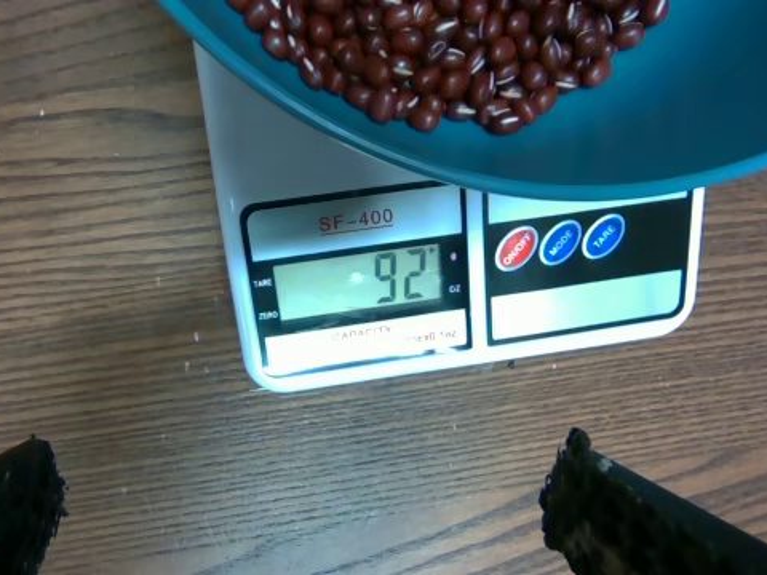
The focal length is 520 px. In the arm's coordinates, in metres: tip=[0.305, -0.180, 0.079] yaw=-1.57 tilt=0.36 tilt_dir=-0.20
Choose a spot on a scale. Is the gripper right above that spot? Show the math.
Scale: pixel (406, 273)
Going straight down, the gripper lands at: (294, 370)
Error right in the picture ≈ 0.035 m
Error up in the picture ≈ 0.032 m
Picture right, in the arm's axes = (cos(yaw), sin(yaw)) = (cos(-1.57), sin(-1.57)) = (0.001, -1.000)
Picture up, in the arm's axes = (-sin(yaw), cos(yaw)) = (1.000, 0.001)
Move = error right × picture right + error up × picture up = 0.035 × (0.001, -1.000) + 0.032 × (1.000, 0.001) = (0.032, -0.035) m
New position = tip + move = (0.305, -0.180) + (0.032, -0.035) = (0.337, -0.215) m
Distance to move = √(0.032² + (-0.035)²) = 0.047 m
Lined up (within 0.02 m)? 0.047 ≥ 0.02, so no
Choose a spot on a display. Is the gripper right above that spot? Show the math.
Display: pixel (371, 280)
Going straight down, the gripper lands at: (294, 370)
Error right in the picture ≈ 0.024 m
Error up in the picture ≈ 0.030 m
Picture right, in the arm's axes = (cos(yaw), sin(yaw)) = (cos(-1.57), sin(-1.57)) = (0.001, -1.000)
Picture up, in the arm's axes = (-sin(yaw), cos(yaw)) = (1.000, 0.001)
Move = error right × picture right + error up × picture up = 0.024 × (0.001, -1.000) + 0.030 × (1.000, 0.001) = (0.030, -0.024) m
New position = tip + move = (0.305, -0.180) + (0.030, -0.024) = (0.335, -0.204) m
Distance to move = √(0.030² + (-0.024)²) = 0.038 m
Lined up (within 0.02 m)? 0.038 ≥ 0.02, so no
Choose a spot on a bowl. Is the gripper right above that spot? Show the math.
Bowl: pixel (705, 111)
Going straight down, the gripper lands at: (294, 370)
Error right in the picture ≈ 0.079 m
Error up in the picture ≈ 0.069 m
Picture right, in the arm's axes = (cos(yaw), sin(yaw)) = (cos(-1.57), sin(-1.57)) = (0.001, -1.000)
Picture up, in the arm's axes = (-sin(yaw), cos(yaw)) = (1.000, 0.001)
Move = error right × picture right + error up × picture up = 0.079 × (0.001, -1.000) + 0.069 × (1.000, 0.001) = (0.069, -0.079) m
New position = tip + move = (0.305, -0.180) + (0.069, -0.079) = (0.374, -0.259) m
Distance to move = √(0.069² + (-0.079)²) = 0.105 m
Lined up (within 0.02 m)? 0.105 ≥ 0.02, so no
